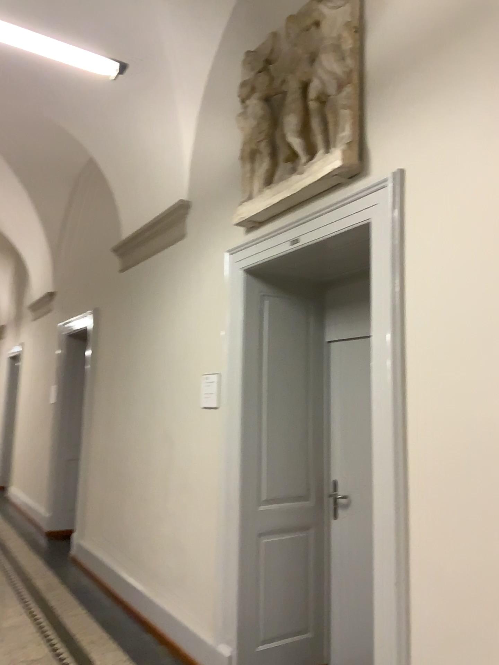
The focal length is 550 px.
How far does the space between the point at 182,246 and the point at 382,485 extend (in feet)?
8.21

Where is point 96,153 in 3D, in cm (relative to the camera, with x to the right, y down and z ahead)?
(-136, -154, 495)

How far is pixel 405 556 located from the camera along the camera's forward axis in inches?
80.8

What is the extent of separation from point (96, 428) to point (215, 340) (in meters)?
1.67

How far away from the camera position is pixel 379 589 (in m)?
2.10

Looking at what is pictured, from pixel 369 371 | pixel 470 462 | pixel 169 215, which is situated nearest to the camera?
pixel 470 462

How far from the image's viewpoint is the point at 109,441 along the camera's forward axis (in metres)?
4.47

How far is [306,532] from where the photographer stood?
3.28 meters

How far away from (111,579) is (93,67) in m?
3.65

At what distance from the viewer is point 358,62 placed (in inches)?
99.9

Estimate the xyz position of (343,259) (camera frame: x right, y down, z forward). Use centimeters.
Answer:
(51, -36, 301)

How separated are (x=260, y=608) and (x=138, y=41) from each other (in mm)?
3777

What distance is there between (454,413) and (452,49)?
1381mm

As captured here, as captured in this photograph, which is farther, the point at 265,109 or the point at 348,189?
the point at 265,109

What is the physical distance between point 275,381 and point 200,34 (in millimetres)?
2439

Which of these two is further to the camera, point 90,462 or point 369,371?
point 90,462

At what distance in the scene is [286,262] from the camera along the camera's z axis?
3096mm

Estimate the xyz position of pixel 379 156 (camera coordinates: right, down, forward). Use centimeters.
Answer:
(57, -73, 240)

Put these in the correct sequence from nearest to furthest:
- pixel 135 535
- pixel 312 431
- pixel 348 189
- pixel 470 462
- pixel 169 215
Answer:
1. pixel 470 462
2. pixel 348 189
3. pixel 312 431
4. pixel 169 215
5. pixel 135 535

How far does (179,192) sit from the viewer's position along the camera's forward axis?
4020 mm

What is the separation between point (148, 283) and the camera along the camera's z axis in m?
4.64

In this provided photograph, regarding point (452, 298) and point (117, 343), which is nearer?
point (452, 298)

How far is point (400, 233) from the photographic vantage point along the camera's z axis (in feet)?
7.27
